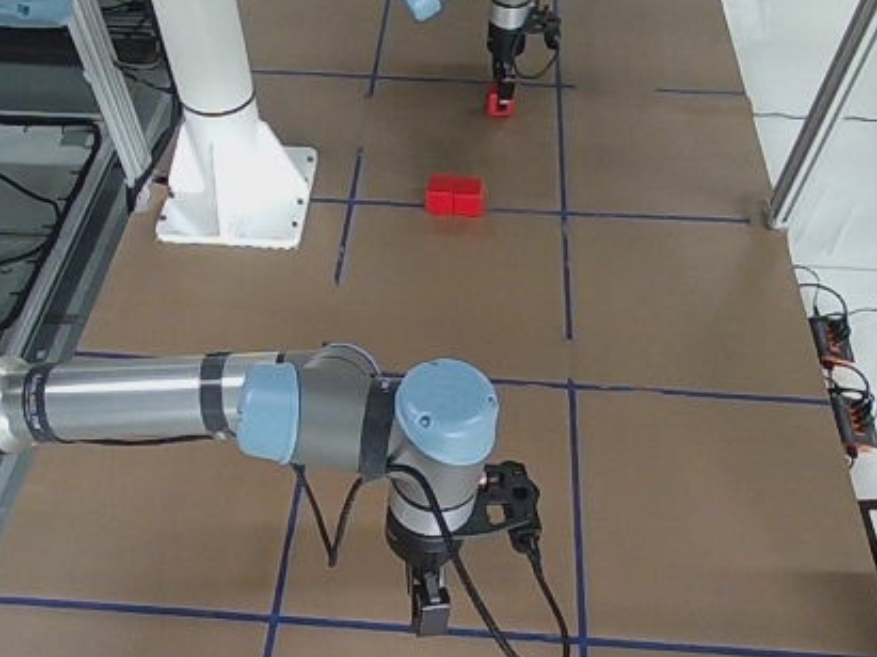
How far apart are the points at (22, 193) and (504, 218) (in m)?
1.834
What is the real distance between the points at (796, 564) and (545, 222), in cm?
72.6
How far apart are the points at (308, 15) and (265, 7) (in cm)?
10.8
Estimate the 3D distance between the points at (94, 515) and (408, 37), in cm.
127.5
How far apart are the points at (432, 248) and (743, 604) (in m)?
0.772
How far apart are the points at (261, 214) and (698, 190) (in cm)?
82.6
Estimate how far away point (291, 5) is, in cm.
187.4
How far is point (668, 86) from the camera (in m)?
1.700
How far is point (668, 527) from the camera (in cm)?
109.8
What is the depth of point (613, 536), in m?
1.090
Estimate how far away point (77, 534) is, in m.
1.091
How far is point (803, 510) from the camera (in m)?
1.116
